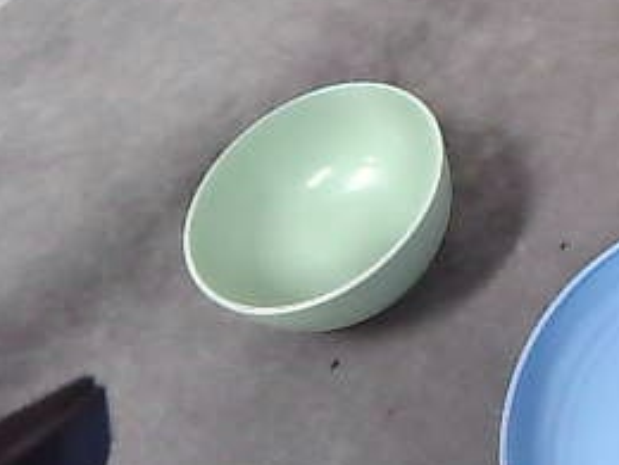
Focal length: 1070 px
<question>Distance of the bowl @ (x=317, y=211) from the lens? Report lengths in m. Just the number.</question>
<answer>0.58</answer>
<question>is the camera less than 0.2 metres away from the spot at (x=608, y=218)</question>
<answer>No.</answer>
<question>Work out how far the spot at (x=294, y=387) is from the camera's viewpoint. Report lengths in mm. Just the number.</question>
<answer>522</answer>
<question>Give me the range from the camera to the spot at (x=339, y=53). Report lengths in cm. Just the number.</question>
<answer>65</answer>
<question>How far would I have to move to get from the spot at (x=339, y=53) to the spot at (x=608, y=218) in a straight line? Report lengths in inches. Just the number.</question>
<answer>9</answer>
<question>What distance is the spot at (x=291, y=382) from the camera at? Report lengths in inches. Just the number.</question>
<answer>21</answer>
